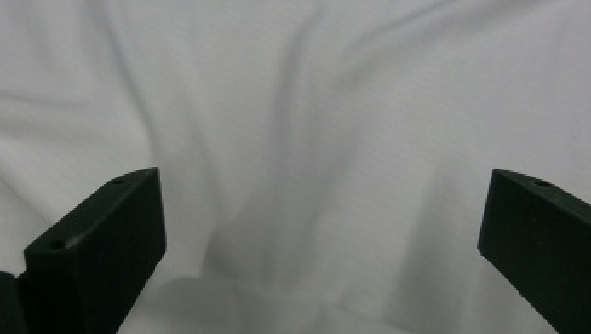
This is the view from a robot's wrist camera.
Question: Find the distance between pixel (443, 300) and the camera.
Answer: 11.7 cm

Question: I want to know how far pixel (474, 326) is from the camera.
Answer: 11.5 cm

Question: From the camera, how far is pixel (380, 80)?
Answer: 14.6 cm

